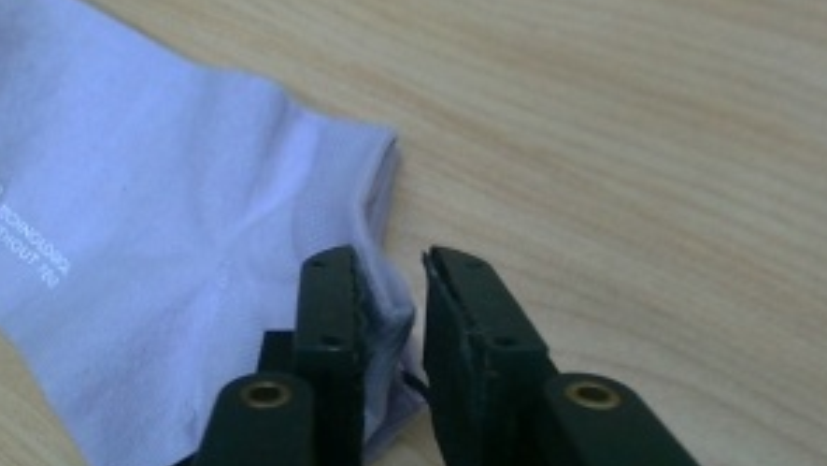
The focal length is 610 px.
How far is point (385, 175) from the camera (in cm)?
13.8
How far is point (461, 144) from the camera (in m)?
0.149
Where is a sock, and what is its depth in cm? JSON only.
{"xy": [105, 181], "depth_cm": 14.5}
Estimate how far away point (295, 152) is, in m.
0.138
